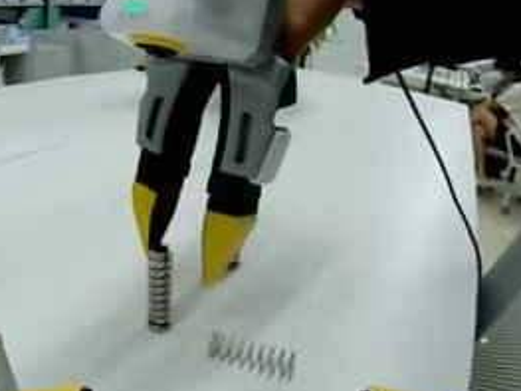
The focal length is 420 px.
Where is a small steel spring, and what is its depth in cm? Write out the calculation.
Pixel: (276, 362)
Opposite edges: (210, 343), (294, 368)
Span in the image = sqrt((294 - 210)**2 + (368 - 343)**2) = 88 px
Real span ~ 5.4 cm
Depth = focal length * real span / span in the image = 420 * 5.4 / 88 = 25.8 cm
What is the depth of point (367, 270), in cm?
34.6
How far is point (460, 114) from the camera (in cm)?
134.4
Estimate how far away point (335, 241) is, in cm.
39.2
